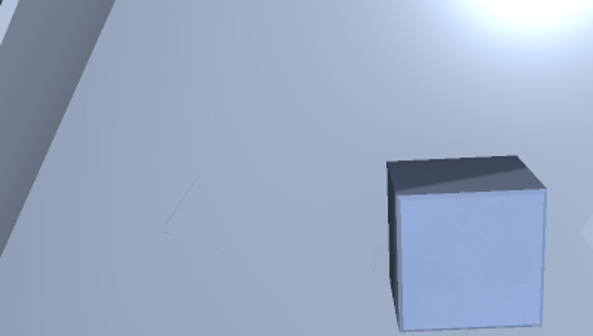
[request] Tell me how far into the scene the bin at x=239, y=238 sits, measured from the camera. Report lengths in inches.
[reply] The image puts the bin at x=239, y=238 at a depth of 10.0 inches.
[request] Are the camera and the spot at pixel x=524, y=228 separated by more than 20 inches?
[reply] no
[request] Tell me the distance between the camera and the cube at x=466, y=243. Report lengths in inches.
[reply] The depth of the cube at x=466, y=243 is 8.3 inches.
